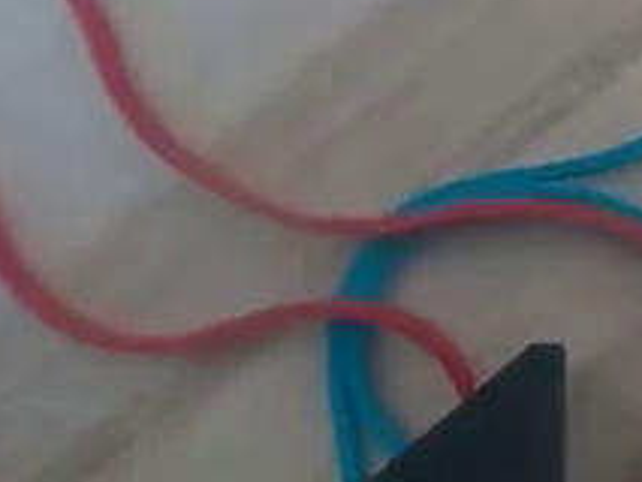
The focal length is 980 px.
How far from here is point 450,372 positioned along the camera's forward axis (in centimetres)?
10.7

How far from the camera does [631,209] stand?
3.97 inches

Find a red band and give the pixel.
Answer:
(91, 22)

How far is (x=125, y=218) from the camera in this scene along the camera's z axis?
12.1cm

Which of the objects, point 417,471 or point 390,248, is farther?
point 390,248

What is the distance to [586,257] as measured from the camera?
102 mm

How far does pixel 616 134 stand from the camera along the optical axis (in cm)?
10.2

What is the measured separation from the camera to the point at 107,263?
0.399 ft

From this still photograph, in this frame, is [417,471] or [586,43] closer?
[417,471]

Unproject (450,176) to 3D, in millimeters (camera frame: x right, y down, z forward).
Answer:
(14, -7, 108)

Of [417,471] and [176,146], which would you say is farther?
[176,146]

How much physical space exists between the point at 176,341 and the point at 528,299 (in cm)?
4.1

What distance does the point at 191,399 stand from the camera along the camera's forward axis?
11.7 cm

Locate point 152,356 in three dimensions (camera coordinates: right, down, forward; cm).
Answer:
(-1.8, 1.3, 11.9)

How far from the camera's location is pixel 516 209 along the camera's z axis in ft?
0.343

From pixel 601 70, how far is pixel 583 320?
27mm

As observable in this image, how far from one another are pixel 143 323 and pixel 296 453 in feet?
0.076
